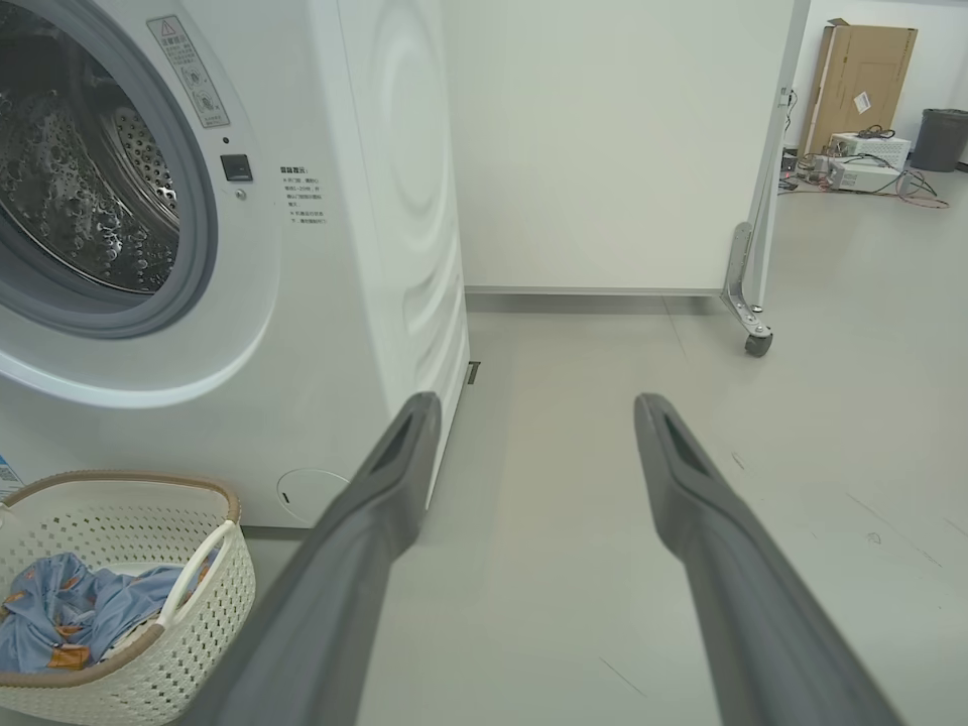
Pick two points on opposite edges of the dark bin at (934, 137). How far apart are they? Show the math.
Physical size: about 21.9 cm
Endpoints: (918, 133), (965, 146)
Size in pixels = sqrt((965 - 918)^2 + (146 - 133)^2) = 49 px
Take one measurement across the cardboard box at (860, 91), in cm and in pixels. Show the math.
Physical size: about 45.1 cm
Endpoints: (814, 81), (898, 100)
Size in pixels = sqrt((898 - 814)^2 + (100 - 81)^2) = 86 px
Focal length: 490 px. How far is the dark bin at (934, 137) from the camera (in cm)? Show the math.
Depth = focal length * physical size / size in pixels = 490 * 21.9 / 49 = 219.0 cm
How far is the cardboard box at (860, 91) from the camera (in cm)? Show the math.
Depth = focal length * physical size / size in pixels = 490 * 45.1 / 86 = 257.0 cm
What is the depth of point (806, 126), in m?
2.615
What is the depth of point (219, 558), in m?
0.488
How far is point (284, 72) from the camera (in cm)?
35.5
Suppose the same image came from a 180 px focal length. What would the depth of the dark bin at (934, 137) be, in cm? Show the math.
Depth = focal length * physical size / size in pixels = 180 * 21.9 / 49 = 80.4 cm
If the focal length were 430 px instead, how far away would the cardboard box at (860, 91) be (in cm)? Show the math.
Depth = focal length * physical size / size in pixels = 430 * 45.1 / 86 = 225.5 cm
